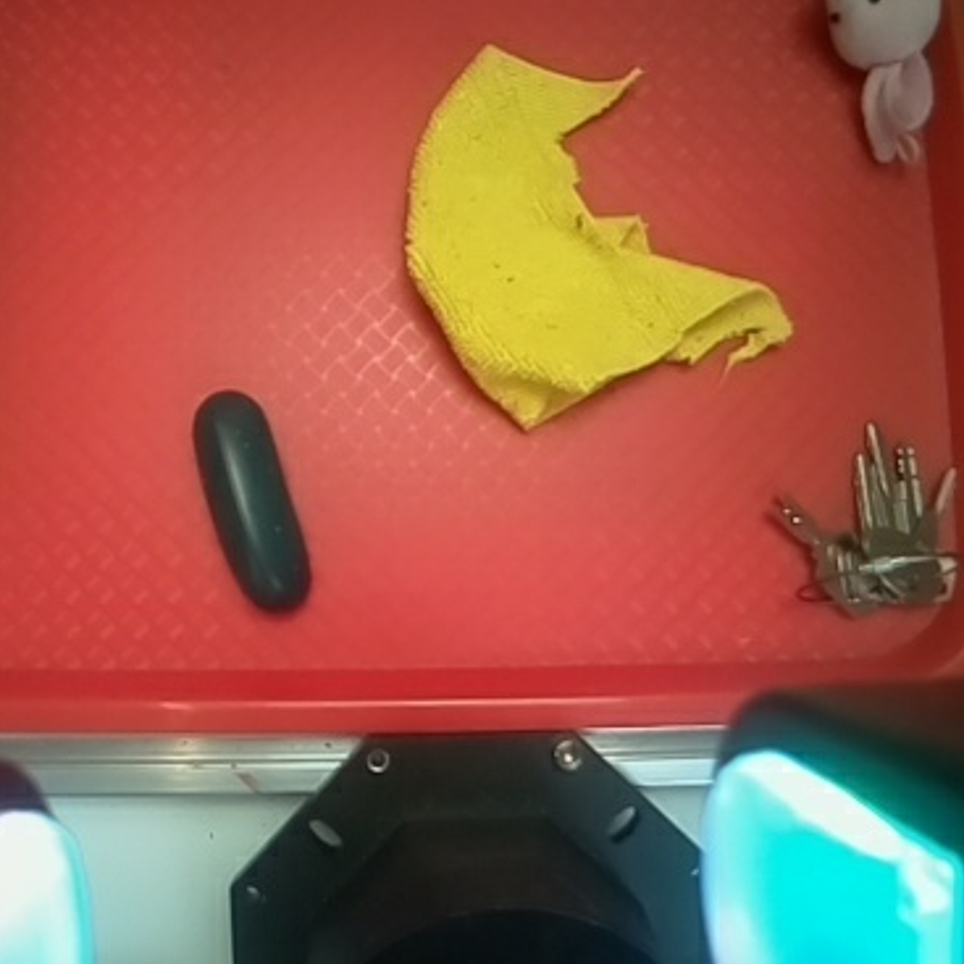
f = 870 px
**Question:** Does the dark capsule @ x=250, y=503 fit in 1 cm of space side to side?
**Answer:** nope

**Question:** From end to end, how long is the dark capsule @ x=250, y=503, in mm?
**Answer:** 71 mm

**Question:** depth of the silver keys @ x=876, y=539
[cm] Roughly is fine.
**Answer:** 28 cm

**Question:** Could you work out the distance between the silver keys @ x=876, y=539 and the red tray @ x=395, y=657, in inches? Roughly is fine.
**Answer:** 6 in

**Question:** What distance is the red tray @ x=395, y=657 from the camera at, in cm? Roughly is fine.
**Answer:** 28 cm

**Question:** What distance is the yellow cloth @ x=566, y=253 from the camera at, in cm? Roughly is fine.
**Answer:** 27 cm

